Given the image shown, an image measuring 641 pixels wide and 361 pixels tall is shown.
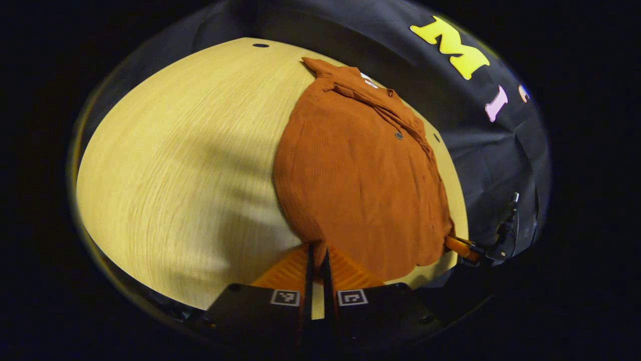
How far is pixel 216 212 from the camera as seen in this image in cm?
10.8

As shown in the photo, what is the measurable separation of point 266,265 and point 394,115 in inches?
15.50

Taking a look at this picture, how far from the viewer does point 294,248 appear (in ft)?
0.425

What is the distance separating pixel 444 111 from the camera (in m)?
0.493

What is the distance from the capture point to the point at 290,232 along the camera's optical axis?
13.4 centimetres

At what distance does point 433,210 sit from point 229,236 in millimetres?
337

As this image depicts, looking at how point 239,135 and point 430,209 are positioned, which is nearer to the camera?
point 239,135

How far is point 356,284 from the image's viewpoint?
0.079 m

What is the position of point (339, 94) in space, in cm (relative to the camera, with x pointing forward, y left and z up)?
(26.6, -3.7, 18.8)

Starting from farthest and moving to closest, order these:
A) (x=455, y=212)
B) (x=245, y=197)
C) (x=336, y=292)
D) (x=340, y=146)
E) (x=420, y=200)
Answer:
1. (x=455, y=212)
2. (x=420, y=200)
3. (x=340, y=146)
4. (x=245, y=197)
5. (x=336, y=292)

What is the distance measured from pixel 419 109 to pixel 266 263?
0.807m

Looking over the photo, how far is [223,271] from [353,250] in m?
0.128

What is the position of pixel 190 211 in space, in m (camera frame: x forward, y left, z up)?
(0.096, 0.106, -0.028)

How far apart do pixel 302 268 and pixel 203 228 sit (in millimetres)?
85

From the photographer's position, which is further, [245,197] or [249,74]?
[249,74]

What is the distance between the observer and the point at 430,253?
0.693 feet

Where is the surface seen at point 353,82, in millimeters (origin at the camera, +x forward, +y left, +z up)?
(295, -76, 254)

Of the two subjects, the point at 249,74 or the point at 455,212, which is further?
the point at 455,212

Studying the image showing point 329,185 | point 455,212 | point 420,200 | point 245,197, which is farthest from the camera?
point 455,212

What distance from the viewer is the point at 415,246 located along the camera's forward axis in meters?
0.194

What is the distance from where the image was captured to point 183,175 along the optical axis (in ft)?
0.336

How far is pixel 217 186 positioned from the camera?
117 millimetres
